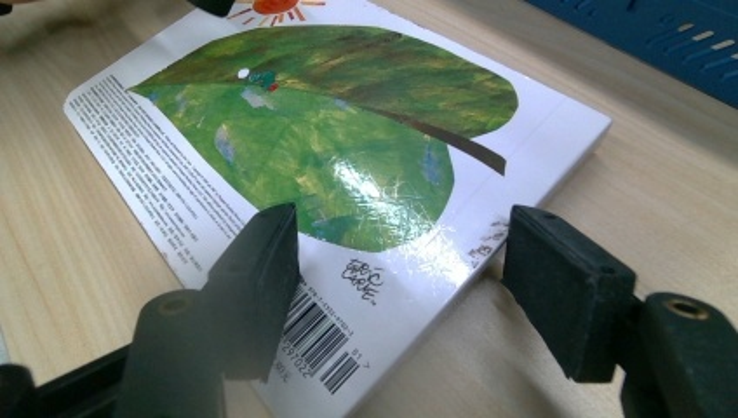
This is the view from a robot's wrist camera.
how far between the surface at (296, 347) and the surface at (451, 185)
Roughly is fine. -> about 6 cm
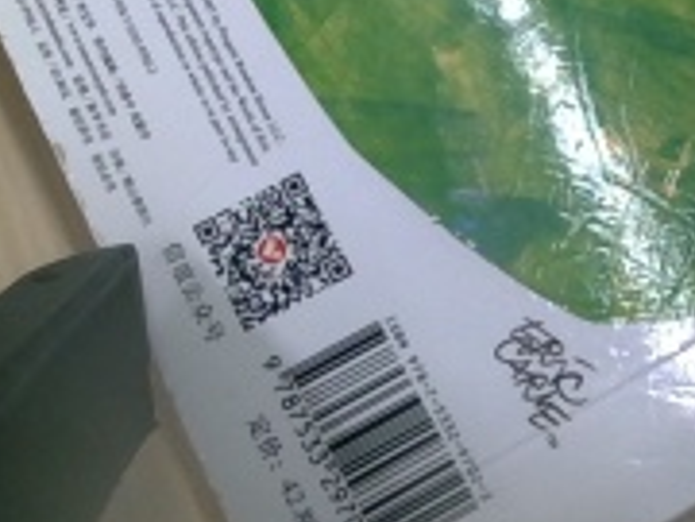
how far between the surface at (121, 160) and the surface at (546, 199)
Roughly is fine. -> about 6 cm
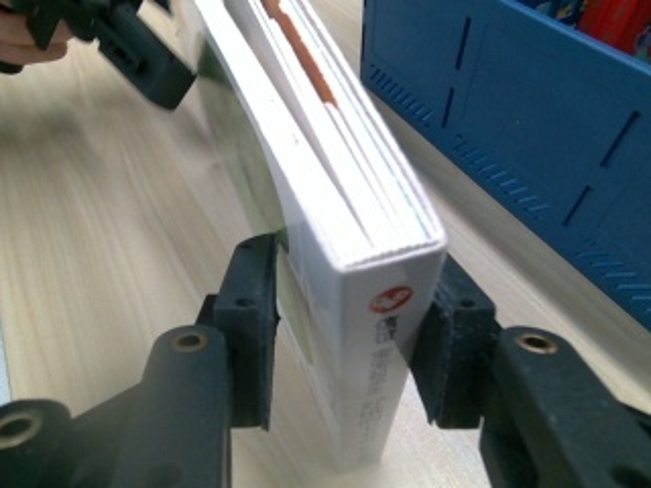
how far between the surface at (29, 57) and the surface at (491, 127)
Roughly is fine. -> about 25 cm
